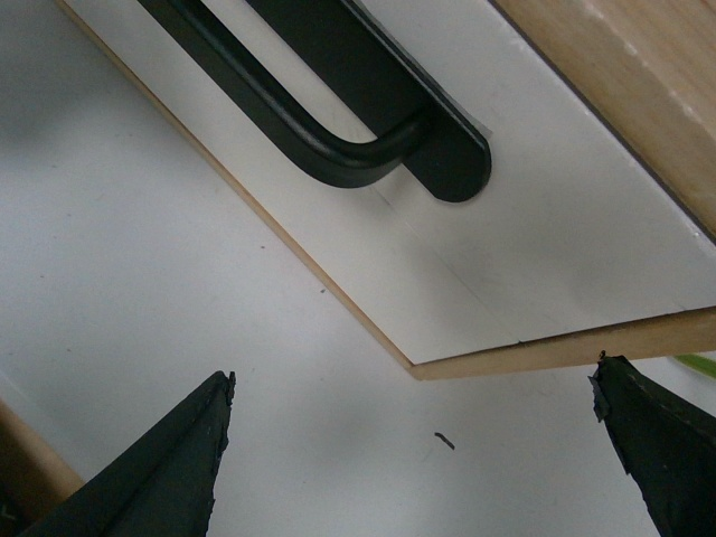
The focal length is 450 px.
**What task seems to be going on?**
Possibly opening or closing a drawer.

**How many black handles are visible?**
There is one black handle.

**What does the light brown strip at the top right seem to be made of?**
It seems to be made of wood.

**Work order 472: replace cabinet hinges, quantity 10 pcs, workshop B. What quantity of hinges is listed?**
10 pcs

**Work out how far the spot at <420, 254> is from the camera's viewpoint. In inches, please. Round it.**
around 7 inches

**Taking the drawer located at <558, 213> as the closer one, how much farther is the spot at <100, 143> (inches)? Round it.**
around 6 inches

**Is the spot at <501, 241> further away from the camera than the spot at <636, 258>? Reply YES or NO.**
YES

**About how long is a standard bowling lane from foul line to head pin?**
About 18 metres (60 feet)

